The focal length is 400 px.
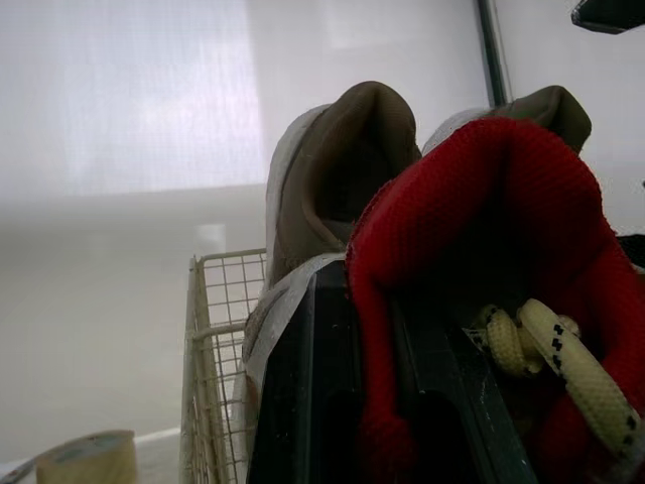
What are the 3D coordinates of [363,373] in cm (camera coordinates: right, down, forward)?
(0.7, 2.1, 6.3)

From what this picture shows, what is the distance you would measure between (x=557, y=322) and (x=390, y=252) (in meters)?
0.03

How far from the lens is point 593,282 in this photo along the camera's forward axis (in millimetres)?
70

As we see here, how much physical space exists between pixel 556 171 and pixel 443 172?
0.067ft

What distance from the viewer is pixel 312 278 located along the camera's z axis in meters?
0.07

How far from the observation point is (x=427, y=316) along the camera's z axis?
0.07 metres

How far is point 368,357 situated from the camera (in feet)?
0.21

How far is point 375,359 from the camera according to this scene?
6.4 cm

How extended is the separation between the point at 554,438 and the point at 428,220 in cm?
4.3

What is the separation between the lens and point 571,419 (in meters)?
0.07

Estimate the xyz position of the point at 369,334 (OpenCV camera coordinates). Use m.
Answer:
(0.008, 0.015, 0.066)

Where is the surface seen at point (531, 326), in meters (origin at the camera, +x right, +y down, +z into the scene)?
(0.040, 0.015, 0.072)

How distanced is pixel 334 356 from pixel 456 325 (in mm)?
22

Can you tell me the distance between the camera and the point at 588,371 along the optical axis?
62 mm

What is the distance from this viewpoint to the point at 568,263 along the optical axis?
0.235 ft

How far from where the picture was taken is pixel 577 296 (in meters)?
0.07
